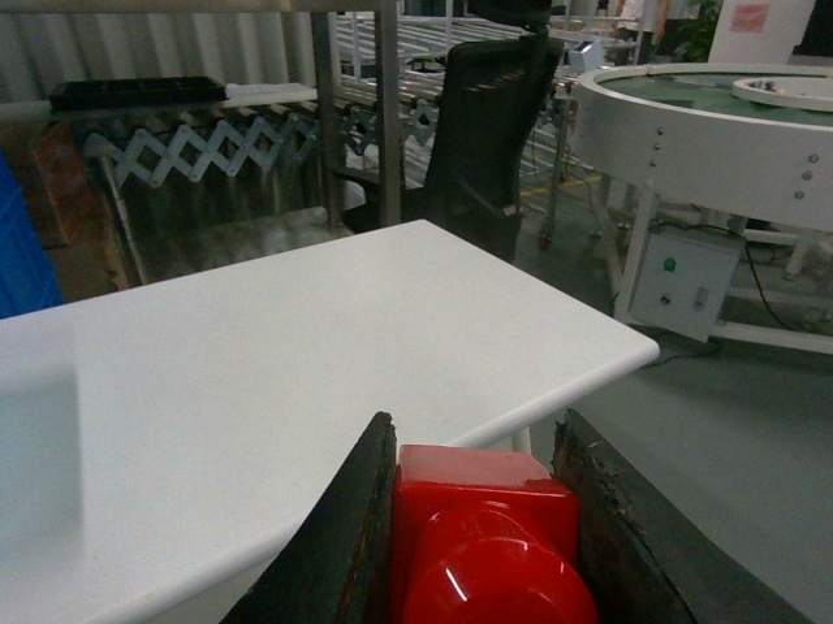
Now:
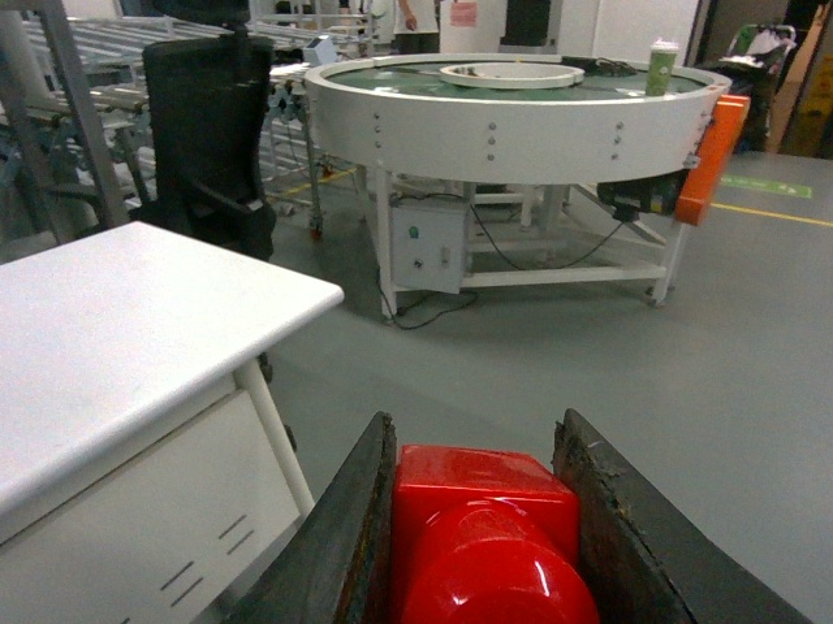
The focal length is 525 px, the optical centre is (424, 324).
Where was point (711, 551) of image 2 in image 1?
on the gripper
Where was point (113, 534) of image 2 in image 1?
hidden
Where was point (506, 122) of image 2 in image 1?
[830, 155]
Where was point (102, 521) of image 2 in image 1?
hidden
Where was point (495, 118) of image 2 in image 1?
[819, 149]
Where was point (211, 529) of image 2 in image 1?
hidden
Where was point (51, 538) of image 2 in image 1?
hidden
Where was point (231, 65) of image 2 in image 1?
[522, 67]
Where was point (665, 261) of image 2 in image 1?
out of view
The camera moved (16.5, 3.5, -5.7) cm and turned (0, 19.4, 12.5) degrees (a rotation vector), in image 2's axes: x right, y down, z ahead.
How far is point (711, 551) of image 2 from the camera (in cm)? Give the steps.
Match in image 1: it moves with the camera, so can't triangulate
Estimated depth ≈ 6.5 cm
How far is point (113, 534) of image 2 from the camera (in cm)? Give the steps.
Match in image 1: hidden, so can't triangulate
Estimated depth ≈ 64.8 cm
